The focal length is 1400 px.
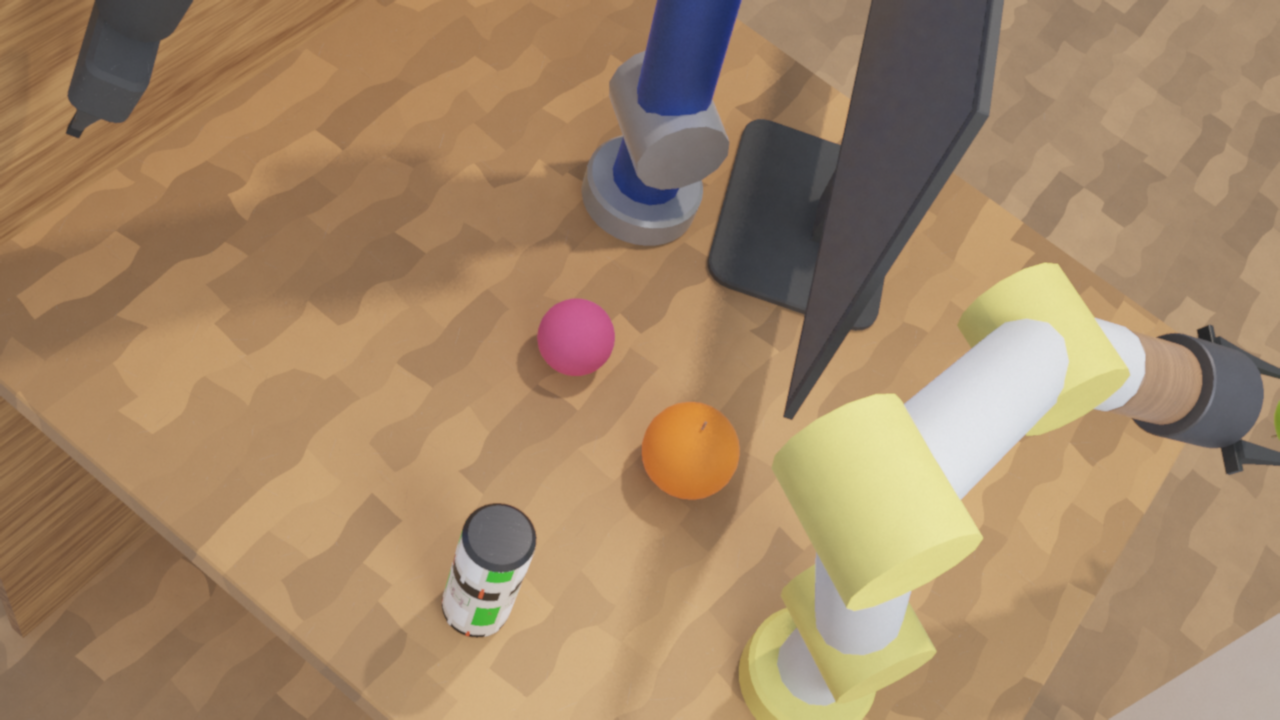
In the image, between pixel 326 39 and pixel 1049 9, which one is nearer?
pixel 326 39

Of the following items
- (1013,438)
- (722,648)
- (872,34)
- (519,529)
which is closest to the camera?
(1013,438)

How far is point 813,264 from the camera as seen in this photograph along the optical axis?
52.64 inches

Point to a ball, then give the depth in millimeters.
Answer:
(576, 337), 1169 millimeters

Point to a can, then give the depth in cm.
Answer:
(488,569), 96.6 cm

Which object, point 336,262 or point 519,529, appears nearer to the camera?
point 519,529

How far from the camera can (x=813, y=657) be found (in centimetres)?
100.7

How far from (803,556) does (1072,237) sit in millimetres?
1479

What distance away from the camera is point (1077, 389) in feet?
2.957

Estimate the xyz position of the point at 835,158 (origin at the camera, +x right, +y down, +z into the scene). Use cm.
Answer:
(19.8, -20.4, 141.8)

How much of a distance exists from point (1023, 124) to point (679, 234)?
1.471 meters

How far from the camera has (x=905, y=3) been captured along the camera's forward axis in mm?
1198

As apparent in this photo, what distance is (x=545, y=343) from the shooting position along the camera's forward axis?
1.181 m

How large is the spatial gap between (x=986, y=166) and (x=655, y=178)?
4.664ft

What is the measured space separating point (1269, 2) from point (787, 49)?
1.159m

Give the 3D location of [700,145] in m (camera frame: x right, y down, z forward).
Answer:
(0.052, -0.186, 1.214)

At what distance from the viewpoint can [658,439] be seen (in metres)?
1.136

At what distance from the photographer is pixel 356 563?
108.5 cm

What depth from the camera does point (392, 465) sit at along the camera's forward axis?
113.6cm
